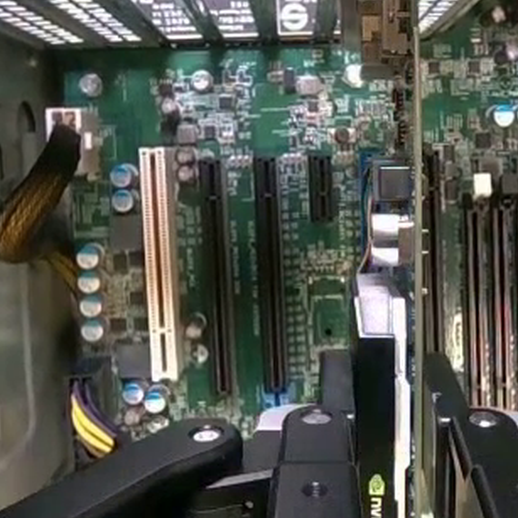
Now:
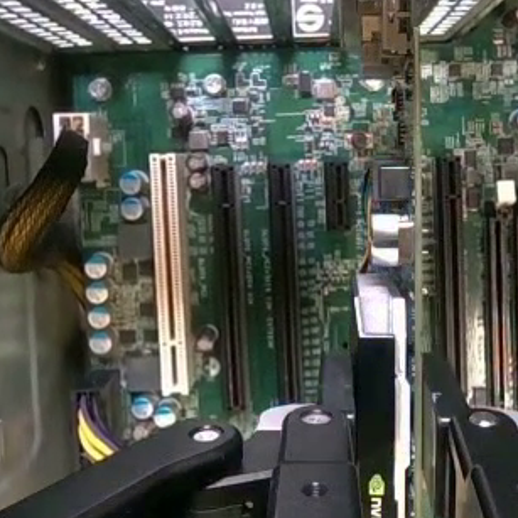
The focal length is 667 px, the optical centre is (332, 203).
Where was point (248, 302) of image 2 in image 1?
[235, 291]
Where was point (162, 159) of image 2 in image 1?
[152, 153]
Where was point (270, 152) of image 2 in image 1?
[256, 146]
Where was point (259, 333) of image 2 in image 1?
[245, 321]
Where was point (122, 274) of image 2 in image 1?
[113, 264]
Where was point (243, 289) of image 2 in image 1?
[230, 278]
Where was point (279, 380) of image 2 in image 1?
[264, 366]
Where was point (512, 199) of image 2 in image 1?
[488, 192]
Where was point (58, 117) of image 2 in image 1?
[50, 112]
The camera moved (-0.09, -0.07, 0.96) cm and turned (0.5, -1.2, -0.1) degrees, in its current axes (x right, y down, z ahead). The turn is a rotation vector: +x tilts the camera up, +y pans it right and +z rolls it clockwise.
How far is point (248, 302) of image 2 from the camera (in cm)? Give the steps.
Same point in image 1: (235, 291)
Lens distortion: small
Without the rotation = (235, 291) rotated by (-0.5, 1.2, 0.1) degrees = (249, 297)
Shift in y = 297 - 302 = -5 px, too small to triangulate
Depth ≈ 24.9 cm
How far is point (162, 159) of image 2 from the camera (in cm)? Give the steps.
Same point in image 1: (152, 153)
Lens distortion: small
Without the rotation = (152, 153) rotated by (-0.5, 1.2, 0.1) degrees = (167, 159)
Shift in x = 167 - 162 = 5 px, too small to triangulate
Depth ≈ 23.4 cm
